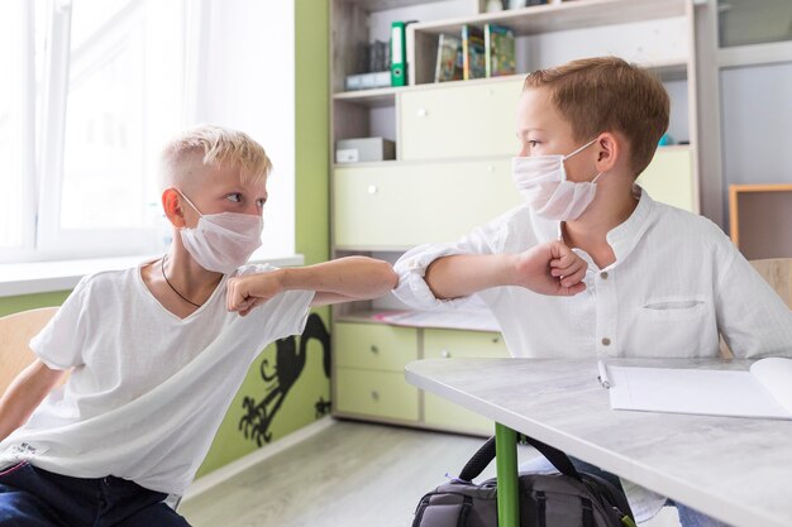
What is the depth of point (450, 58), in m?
2.986
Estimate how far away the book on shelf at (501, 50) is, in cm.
290.0
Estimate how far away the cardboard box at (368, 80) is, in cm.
315.6
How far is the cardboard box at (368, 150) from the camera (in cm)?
313.5
